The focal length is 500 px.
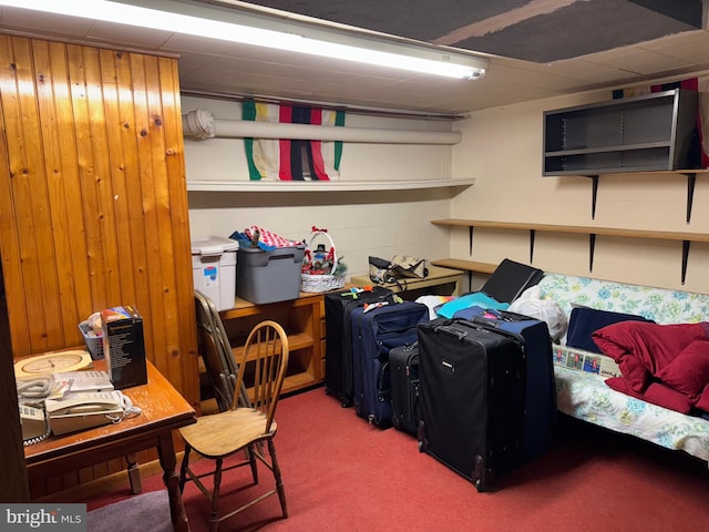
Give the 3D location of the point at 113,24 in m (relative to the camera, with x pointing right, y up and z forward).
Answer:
(-1.04, 1.04, 2.18)

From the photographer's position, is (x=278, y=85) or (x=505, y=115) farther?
(x=505, y=115)

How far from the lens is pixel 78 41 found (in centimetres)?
238

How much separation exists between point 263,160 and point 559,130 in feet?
7.51

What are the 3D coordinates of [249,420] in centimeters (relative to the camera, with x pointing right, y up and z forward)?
(-51, -75, 244)

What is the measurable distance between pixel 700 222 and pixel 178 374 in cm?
346

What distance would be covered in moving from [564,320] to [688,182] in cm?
122

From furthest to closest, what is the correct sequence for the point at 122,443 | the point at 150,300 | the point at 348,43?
the point at 150,300
the point at 348,43
the point at 122,443

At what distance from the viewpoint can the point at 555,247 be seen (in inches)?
166

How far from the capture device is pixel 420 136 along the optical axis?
452cm

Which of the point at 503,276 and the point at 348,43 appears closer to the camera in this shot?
the point at 348,43

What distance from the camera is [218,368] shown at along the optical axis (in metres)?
2.84

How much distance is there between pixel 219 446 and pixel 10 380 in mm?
1740

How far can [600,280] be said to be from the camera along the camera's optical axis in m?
3.65

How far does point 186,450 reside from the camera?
2.33 metres

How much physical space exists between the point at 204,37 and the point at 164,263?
120 cm

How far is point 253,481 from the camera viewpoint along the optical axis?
267 cm

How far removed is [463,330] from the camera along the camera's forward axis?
8.65 ft

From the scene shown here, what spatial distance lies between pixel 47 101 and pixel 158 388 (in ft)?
4.76

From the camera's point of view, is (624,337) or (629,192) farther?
(629,192)

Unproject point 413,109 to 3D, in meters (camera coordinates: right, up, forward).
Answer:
(0.53, 1.39, 4.46)

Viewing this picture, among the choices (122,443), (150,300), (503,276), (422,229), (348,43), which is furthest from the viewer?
(422,229)

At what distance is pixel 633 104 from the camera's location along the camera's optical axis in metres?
3.43
